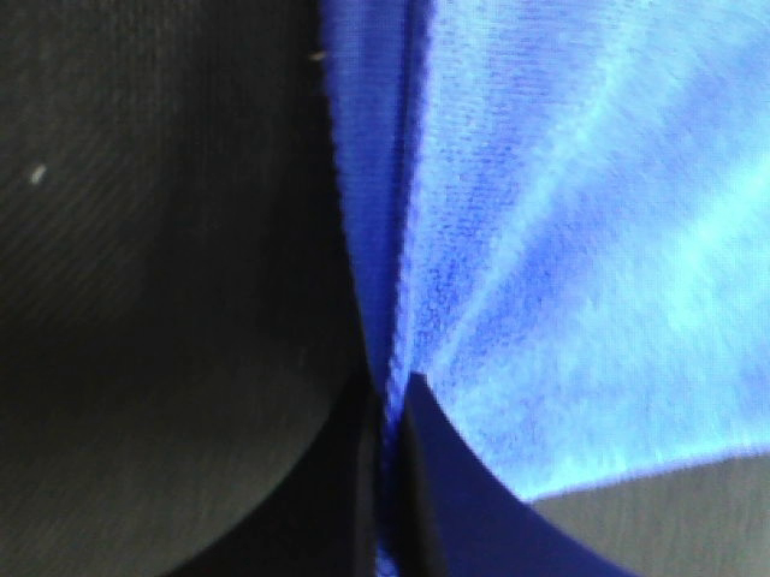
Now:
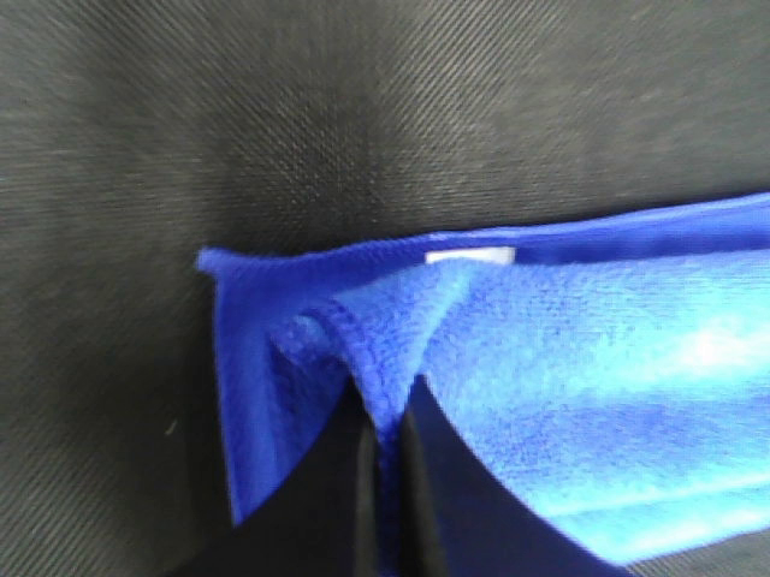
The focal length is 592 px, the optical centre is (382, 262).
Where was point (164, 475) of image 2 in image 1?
[31, 243]
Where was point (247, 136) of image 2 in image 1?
out of view
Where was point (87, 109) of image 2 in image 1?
out of view
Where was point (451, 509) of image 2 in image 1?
on the gripper
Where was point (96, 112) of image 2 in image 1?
out of view
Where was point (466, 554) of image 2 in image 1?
on the gripper
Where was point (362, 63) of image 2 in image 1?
out of view
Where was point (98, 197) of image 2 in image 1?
out of view
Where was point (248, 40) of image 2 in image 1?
out of view
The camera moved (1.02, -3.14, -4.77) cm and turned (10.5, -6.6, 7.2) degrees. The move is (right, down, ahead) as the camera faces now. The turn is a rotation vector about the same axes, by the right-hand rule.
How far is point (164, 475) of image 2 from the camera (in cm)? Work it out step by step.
Same point in image 1: (31, 243)
Lens distortion: small
Without the rotation = (31, 243) rotated by (-10.5, 6.6, -7.2) degrees = (120, 388)
Shift in y = 388 - 475 = -87 px
Pixels from centre = 388 - 262 = 126 px
Depth = (focal length × move down - pixels from centre × move ahead) / shift = (592 × (-3.14) - 126 × (-4.77)) / (-87) = (-1858.88 - (-601.02)) / (-87) = -1257.86 / (-87) = 14.5 cm
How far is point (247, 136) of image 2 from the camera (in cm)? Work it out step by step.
Same point in image 1: out of view, so can't triangulate
Estimated depth ≈ 14.7 cm
